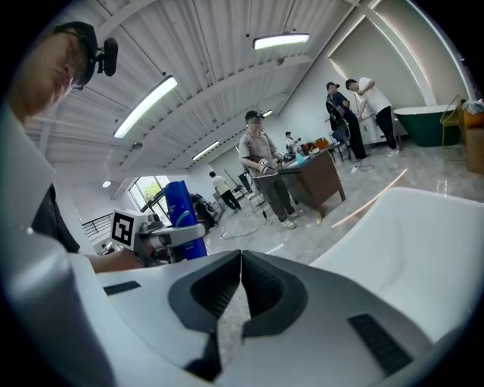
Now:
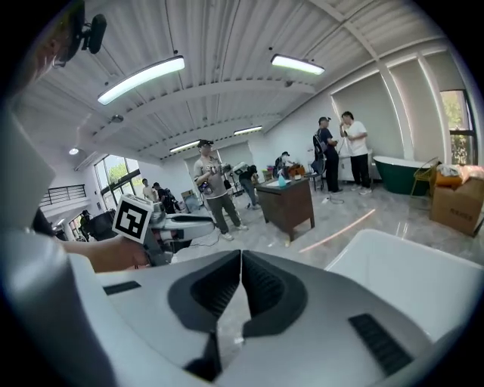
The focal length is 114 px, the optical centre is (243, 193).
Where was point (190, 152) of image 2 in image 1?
[211, 155]
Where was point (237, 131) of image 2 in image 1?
hidden
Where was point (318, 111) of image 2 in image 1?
[323, 77]
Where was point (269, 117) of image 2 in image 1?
[276, 99]
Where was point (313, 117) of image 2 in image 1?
[320, 85]
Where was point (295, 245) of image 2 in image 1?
[326, 221]
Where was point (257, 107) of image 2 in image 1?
[260, 93]
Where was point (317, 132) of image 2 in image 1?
[328, 98]
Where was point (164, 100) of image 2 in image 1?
[172, 116]
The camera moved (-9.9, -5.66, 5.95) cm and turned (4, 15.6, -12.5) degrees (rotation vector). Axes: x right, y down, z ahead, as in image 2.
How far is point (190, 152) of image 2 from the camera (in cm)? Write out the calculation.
In image 1: (211, 155)
Lens distortion: small
With the camera's turn undone = (211, 155) rotated by (-4, -15.6, 12.5) degrees = (185, 150)
Parallax in x = 185 - 190 = -5 px, too small to triangulate
Estimated depth ≈ 436.1 cm
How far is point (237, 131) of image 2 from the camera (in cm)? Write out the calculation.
In image 1: hidden, so can't triangulate
Estimated depth ≈ 385.9 cm
